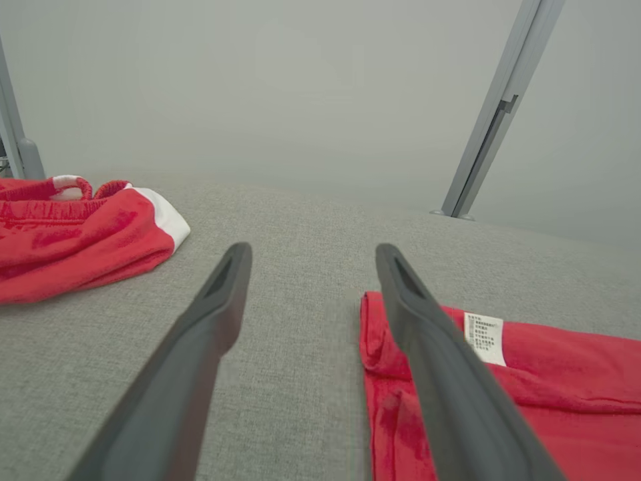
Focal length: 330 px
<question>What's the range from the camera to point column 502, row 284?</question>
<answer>It's about 30.7 centimeters away.</answer>
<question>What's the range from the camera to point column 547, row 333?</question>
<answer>It's about 23.0 centimeters away.</answer>
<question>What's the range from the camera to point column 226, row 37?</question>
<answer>It's about 58.2 centimeters away.</answer>
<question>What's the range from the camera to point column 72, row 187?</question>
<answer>It's about 29.2 centimeters away.</answer>
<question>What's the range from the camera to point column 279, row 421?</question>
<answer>It's about 17.8 centimeters away.</answer>
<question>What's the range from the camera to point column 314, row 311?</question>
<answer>It's about 24.4 centimeters away.</answer>
